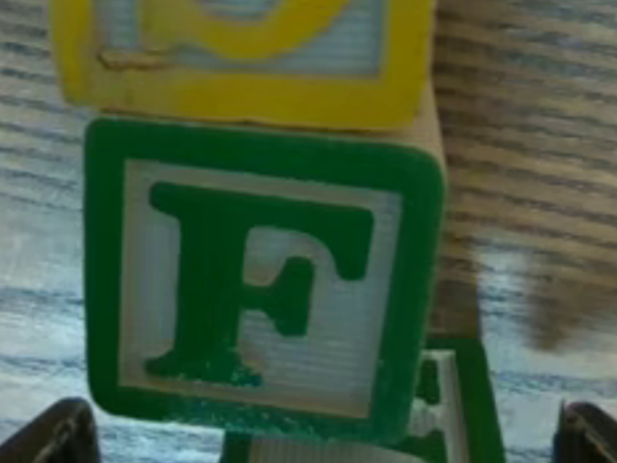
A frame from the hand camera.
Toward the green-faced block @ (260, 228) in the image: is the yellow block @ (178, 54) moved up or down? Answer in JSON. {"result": "down"}
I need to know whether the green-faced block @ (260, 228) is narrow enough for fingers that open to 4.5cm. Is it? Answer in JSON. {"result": true}
